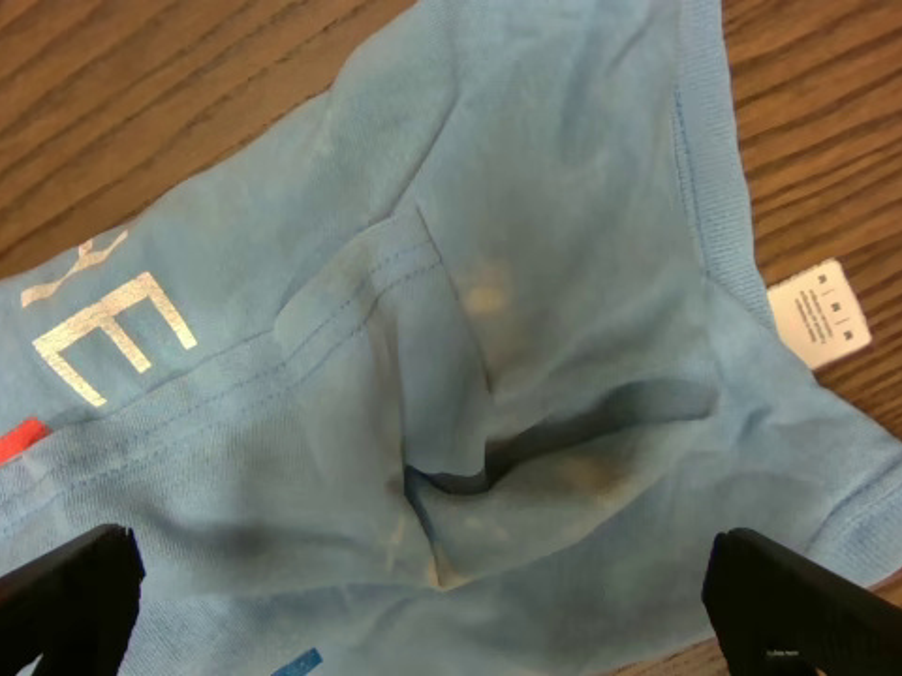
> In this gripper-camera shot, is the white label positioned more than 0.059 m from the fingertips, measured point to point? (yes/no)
Yes.
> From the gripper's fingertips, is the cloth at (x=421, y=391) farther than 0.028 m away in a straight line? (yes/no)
Yes.
